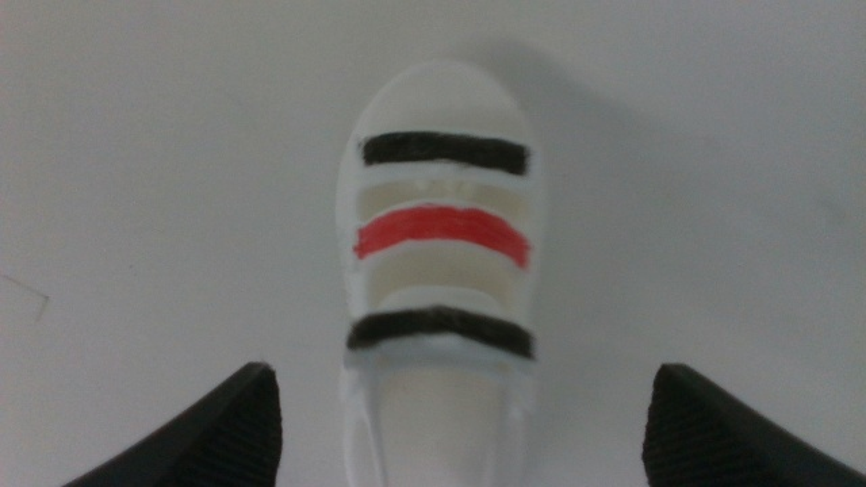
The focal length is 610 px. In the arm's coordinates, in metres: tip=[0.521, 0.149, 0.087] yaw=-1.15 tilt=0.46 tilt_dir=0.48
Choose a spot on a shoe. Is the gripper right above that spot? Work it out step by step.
Shoe: at (440, 187)
Going straight down, the gripper lands at: (463, 374)
Gap right in the picture ≈ -0.007 m
Gap up in the picture ≈ 0.051 m
Picture right, in the arm's axes = (cos(yaw), sin(yaw)) = (cos(-1.15), sin(-1.15)) = (0.408, -0.913)
Picture up, in the arm's axes = (-sin(yaw), cos(yaw)) = (0.913, 0.408)
Move = gap right × picture right + gap up × picture up = -0.007 × (0.408, -0.913) + 0.051 × (0.913, 0.408) = (0.044, 0.027) m
Goal = tip + move = (0.521, 0.149) + (0.044, 0.027) = (0.565, 0.176) m
Distance to move = √(0.044² + 0.027²) = 0.052 m
Lined up (within 0.02 m)? 0.052 ≥ 0.02, so no
